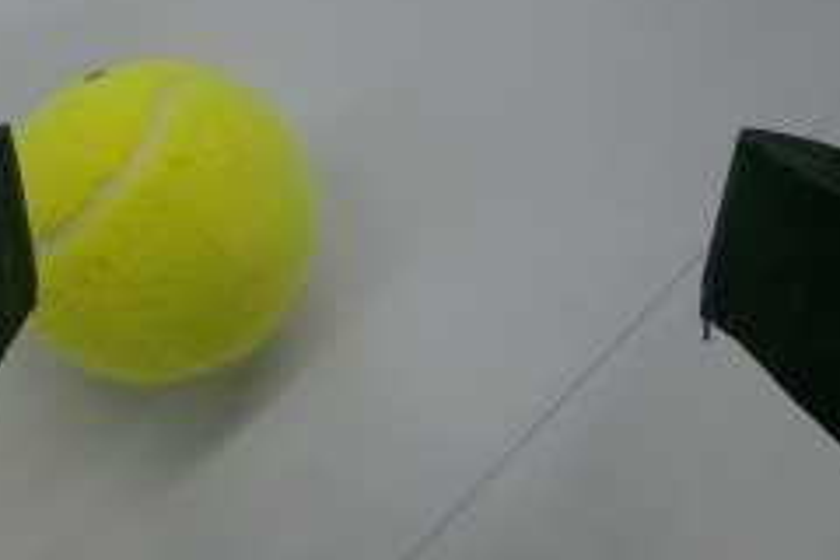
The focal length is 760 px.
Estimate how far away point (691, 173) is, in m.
0.23
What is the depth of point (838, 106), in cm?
24.6
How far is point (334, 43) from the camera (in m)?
0.23
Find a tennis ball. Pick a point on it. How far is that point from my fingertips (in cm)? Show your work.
Where the fingertips would meet: pixel (355, 194), depth ≈ 10.8 cm
Tennis ball: pixel (159, 159), depth ≈ 13.2 cm
Forward = object depth - fingertip depth = 13.2 - 10.8 = 2.4 cm
Right of the fingertips ≈ -3.3 cm
Down from the fingertips ≈ -0.7 cm
Total distance = √(forward² + right² + down²) = √(2.4² + (-3.3)² + (-0.7)²) = 4.1 cm
